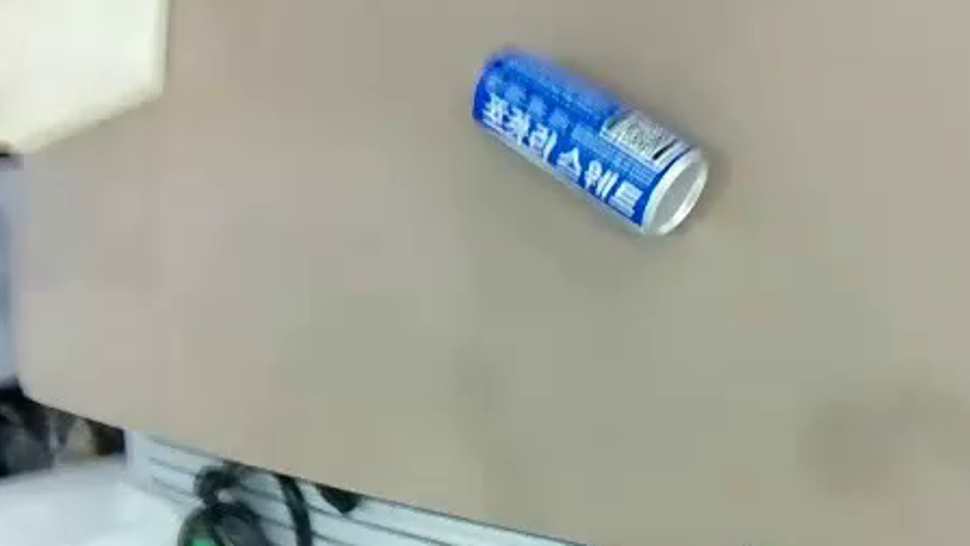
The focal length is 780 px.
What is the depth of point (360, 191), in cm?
53.5
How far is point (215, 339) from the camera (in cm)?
63.9
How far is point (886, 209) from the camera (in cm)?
36.2
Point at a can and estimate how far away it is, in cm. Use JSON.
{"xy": [544, 111], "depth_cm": 39.6}
